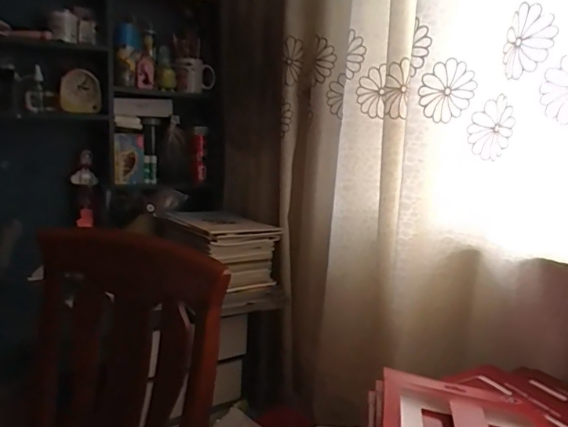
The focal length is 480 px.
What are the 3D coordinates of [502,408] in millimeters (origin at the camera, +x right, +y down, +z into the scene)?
(279, 249, 613)

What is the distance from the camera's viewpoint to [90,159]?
133.2 cm

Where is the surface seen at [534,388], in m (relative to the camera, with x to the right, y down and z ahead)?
(0.397, 0.277, 0.761)

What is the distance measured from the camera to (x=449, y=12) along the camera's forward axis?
82.4cm

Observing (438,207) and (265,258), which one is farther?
(265,258)

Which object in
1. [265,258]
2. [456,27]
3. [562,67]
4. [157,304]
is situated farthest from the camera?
[265,258]

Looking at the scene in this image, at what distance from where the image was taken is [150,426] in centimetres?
90.3

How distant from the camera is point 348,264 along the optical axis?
45.88 inches

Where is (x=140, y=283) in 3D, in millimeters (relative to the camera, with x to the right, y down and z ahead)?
(-310, 152, 1039)

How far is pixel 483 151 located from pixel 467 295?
0.280 meters

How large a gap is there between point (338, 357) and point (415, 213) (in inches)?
20.29

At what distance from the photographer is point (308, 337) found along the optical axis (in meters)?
1.285

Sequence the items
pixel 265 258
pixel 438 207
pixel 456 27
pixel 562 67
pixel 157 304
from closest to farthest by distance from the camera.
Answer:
pixel 562 67 < pixel 456 27 < pixel 438 207 < pixel 157 304 < pixel 265 258

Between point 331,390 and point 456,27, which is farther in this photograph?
point 331,390

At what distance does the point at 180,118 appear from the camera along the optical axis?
4.671 feet

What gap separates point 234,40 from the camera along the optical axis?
1332 mm

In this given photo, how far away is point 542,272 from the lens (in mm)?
798

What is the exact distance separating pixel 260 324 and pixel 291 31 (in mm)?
765

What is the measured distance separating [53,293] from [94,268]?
112 mm

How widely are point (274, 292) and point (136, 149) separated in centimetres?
55.1

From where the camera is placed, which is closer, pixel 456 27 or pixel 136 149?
pixel 456 27

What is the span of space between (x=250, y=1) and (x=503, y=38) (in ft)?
2.186

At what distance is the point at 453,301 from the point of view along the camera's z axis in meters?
0.949
